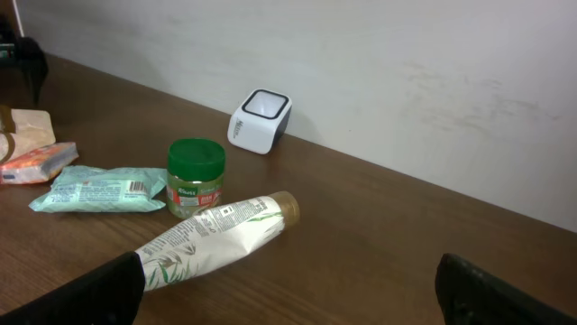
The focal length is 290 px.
Question: Someone who gets it right says the ribbed green lid is on which side of the gripper in the camera view, left or right?
Answer: Left

Question: Which direction in the picture, right or left, would the tube travel if it were pushed directly toward the gripper?
Answer: Right

